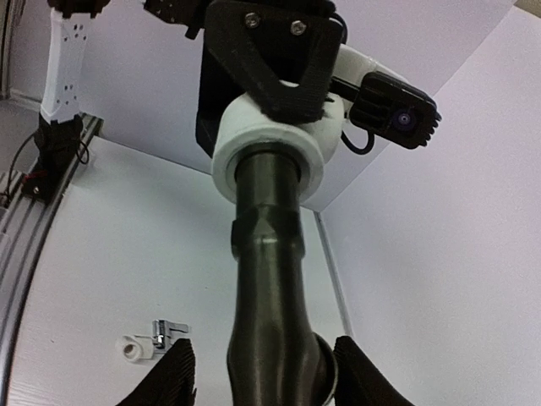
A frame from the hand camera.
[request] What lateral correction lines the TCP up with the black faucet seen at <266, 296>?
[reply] Left: 0.2 centimetres
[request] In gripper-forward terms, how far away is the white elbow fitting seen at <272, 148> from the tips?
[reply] 2.4 centimetres
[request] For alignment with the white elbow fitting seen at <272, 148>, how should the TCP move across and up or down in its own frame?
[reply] Right: 0.0 centimetres; up: 6.4 centimetres
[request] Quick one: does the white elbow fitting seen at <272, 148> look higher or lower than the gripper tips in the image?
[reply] Higher
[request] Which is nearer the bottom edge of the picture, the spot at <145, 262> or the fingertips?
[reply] The fingertips
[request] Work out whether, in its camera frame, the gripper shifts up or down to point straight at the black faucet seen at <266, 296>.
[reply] Up
